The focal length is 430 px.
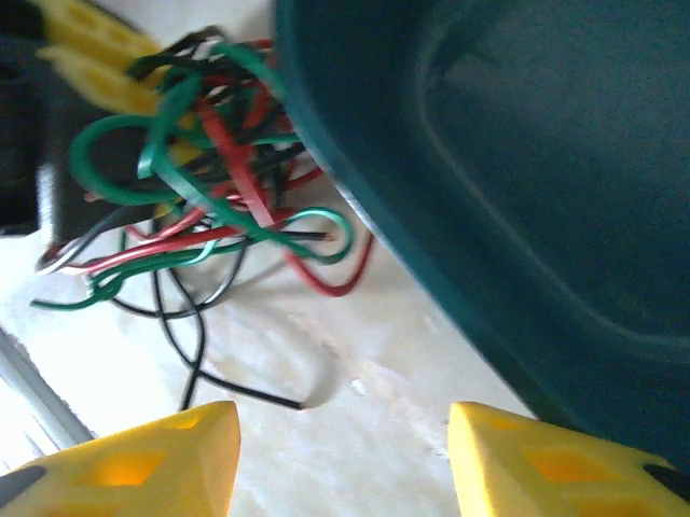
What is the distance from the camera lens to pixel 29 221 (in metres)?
0.14

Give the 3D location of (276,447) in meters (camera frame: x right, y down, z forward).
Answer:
(-0.029, 0.077, 0.176)

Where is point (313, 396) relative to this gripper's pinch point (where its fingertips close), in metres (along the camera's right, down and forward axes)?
(-0.013, 0.018, 0.076)

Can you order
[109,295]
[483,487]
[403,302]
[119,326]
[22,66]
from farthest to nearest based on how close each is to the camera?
[119,326], [109,295], [403,302], [22,66], [483,487]

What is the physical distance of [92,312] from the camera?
213 mm

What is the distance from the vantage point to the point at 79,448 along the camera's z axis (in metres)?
0.07

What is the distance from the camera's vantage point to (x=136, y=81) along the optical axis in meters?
0.14

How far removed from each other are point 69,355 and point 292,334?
13.6 cm

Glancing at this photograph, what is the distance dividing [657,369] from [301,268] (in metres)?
0.12

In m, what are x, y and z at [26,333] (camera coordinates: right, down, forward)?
(-0.179, 0.039, 0.235)

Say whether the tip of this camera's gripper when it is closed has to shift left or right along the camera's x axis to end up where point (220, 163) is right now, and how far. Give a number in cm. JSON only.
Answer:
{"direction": "left", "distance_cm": 3.6}

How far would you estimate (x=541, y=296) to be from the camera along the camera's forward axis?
13.4 centimetres

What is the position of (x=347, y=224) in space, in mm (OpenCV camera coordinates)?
(1, -13, 147)

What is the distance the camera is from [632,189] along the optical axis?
125 millimetres

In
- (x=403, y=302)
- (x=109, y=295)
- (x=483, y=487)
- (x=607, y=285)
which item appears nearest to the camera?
(x=483, y=487)

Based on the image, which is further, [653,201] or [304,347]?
[304,347]

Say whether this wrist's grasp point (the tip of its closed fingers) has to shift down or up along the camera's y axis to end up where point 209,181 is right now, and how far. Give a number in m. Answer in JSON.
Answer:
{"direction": "up", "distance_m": 0.058}

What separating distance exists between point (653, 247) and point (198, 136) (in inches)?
5.49

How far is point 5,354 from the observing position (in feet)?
0.81

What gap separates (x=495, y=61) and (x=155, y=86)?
113 millimetres

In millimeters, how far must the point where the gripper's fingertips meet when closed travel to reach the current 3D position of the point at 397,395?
67

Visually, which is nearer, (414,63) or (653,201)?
(653,201)

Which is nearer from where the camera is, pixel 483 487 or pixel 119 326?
pixel 483 487

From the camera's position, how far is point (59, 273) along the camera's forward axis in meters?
0.22

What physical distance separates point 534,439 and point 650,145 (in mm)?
100

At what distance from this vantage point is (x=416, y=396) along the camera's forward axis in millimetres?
153

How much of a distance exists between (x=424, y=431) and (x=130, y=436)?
108 millimetres
